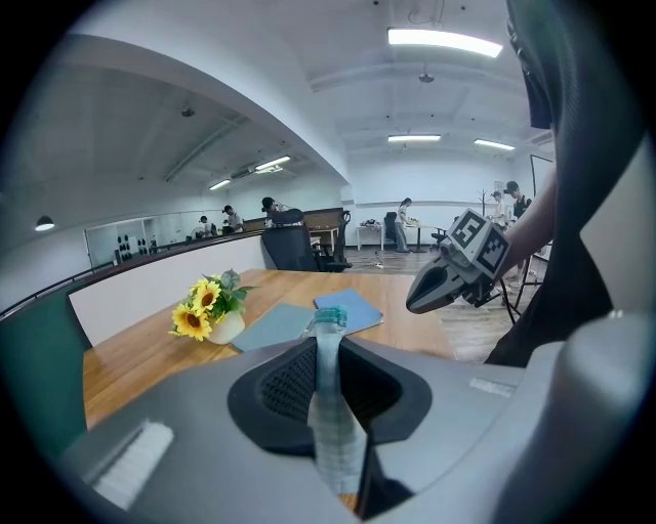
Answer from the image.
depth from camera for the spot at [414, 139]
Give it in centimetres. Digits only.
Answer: 271.2
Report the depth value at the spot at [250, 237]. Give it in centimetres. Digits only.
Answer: 96.9
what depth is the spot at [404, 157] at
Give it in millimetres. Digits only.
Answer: 3335
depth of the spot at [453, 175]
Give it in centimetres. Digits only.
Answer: 302.3
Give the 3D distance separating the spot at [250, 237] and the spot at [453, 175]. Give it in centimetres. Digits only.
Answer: 472.3
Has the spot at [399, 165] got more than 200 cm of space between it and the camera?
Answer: Yes.
